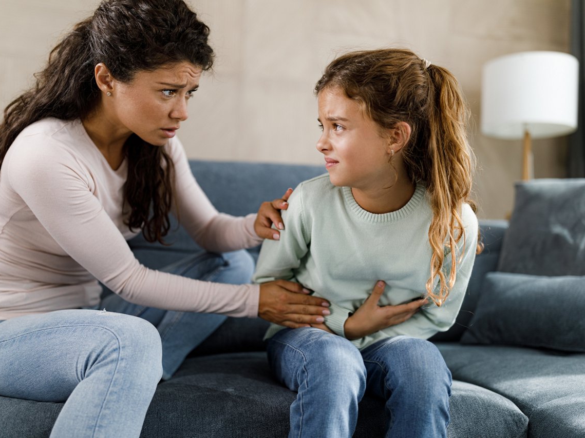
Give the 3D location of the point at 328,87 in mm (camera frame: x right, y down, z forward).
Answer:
(80, -289, 1299)

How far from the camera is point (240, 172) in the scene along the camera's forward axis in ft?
6.39

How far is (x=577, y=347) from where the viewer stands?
5.48 feet

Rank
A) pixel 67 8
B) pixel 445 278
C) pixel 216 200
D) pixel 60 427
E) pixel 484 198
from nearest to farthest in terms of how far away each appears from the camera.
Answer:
1. pixel 60 427
2. pixel 445 278
3. pixel 216 200
4. pixel 67 8
5. pixel 484 198

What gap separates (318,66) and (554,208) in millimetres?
1220

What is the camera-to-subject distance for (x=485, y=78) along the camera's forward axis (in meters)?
2.70

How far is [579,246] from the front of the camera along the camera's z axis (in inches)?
74.3

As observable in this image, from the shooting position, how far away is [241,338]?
5.72 ft

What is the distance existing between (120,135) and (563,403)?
1175mm

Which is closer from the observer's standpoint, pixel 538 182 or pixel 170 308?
pixel 170 308

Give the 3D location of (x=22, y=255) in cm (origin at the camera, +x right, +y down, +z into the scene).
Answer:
(-62, 8, 134)

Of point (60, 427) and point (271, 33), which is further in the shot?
point (271, 33)

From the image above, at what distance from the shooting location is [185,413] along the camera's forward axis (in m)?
1.19

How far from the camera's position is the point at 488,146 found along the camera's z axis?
3011 millimetres

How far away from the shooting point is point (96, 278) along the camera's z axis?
1.38 metres

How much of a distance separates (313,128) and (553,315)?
1.38 m

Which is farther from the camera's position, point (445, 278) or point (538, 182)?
point (538, 182)

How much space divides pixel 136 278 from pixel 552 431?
946 millimetres

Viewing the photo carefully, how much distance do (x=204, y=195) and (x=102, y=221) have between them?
495 millimetres

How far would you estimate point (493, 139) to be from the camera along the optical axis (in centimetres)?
303

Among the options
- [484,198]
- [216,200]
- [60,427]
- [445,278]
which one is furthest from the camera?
[484,198]

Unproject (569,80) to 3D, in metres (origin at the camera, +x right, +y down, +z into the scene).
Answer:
(1.20, -0.60, 2.58)

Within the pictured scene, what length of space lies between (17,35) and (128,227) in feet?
4.00
